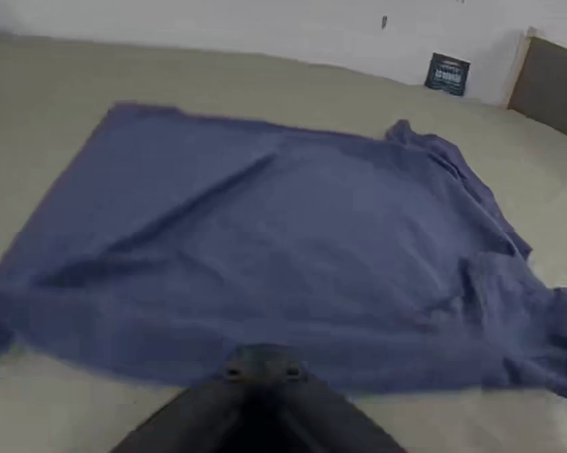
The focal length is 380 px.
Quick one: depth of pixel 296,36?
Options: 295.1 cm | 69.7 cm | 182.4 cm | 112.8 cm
112.8 cm
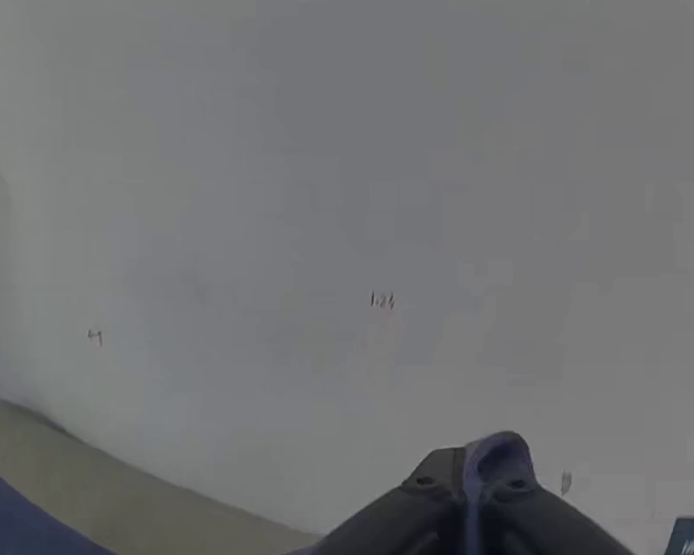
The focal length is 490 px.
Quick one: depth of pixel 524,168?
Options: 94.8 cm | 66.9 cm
66.9 cm
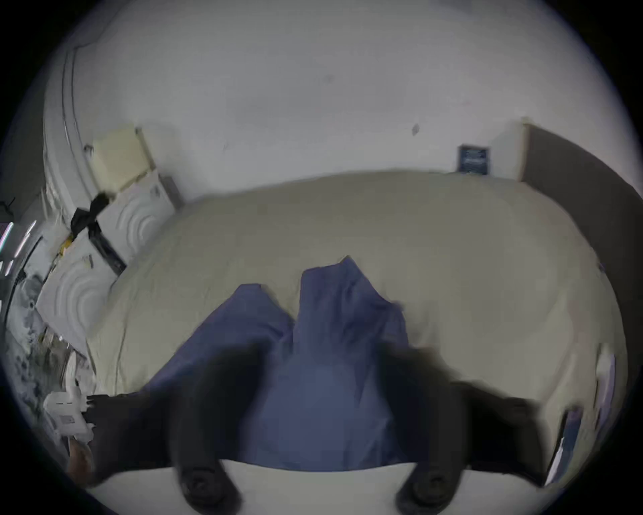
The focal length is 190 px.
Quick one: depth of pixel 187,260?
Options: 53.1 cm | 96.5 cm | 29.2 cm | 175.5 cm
53.1 cm
